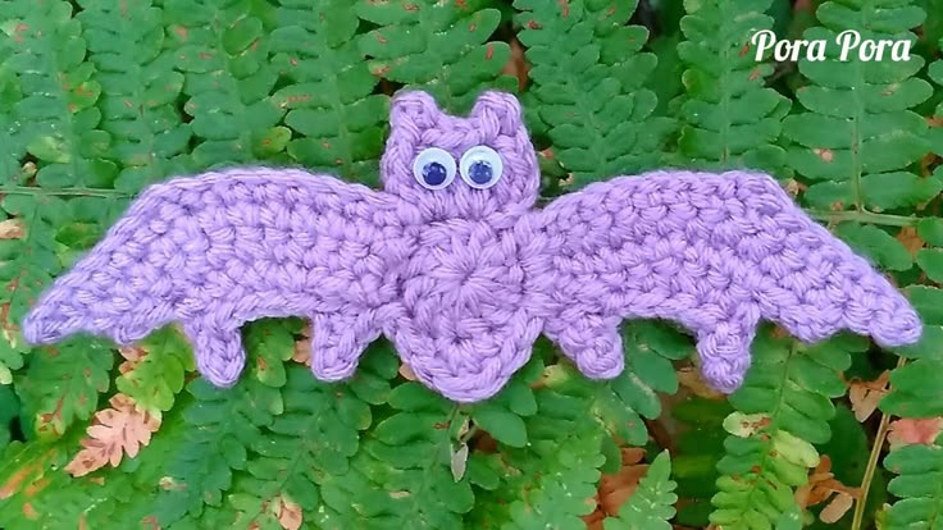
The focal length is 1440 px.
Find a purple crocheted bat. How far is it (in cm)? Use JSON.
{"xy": [472, 259], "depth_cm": 30.4}
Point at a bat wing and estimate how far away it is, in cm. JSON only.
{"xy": [238, 268], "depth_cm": 30.5}
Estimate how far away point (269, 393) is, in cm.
32.2
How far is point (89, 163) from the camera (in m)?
0.328
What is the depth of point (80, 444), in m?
0.338
